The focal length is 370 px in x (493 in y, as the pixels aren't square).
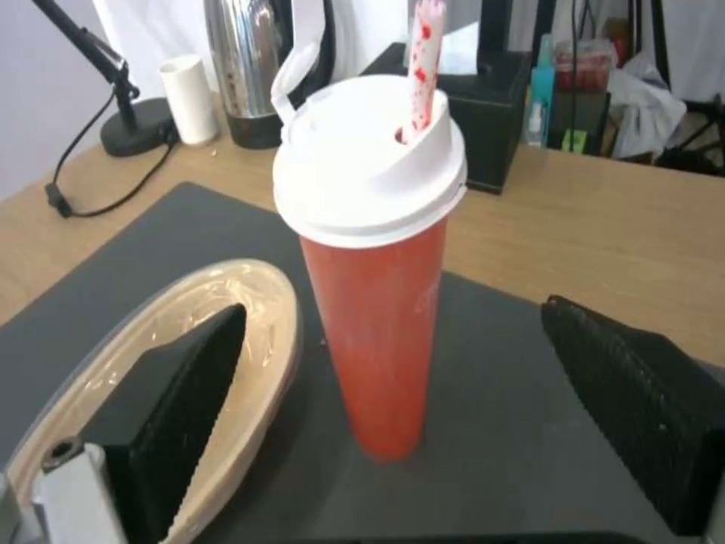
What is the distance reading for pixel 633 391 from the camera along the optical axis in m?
0.09

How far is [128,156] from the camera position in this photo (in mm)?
637

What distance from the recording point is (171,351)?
9.6 centimetres

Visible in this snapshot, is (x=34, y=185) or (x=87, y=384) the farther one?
(x=34, y=185)

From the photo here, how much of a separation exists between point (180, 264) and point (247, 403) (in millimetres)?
229

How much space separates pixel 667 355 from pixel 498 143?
38.1cm

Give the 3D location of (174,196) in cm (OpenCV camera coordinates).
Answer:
(-27.9, -8.9, 53.5)

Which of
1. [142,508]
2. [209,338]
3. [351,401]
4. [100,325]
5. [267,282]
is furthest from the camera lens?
[100,325]

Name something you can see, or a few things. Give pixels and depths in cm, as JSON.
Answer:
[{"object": "red-speckled straw", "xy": [424, 67], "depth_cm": 13.3}]

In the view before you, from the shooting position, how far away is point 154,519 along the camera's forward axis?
7.8 centimetres

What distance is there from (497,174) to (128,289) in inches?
17.72

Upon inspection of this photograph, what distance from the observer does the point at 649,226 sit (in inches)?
16.10

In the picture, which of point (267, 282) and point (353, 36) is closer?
point (267, 282)

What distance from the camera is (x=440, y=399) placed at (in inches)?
11.93

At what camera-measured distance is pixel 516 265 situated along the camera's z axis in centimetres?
38.9

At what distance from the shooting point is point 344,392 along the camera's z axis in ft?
0.81

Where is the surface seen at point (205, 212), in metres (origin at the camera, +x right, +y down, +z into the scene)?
(-0.220, -0.067, 0.502)

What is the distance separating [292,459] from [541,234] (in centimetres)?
32.1
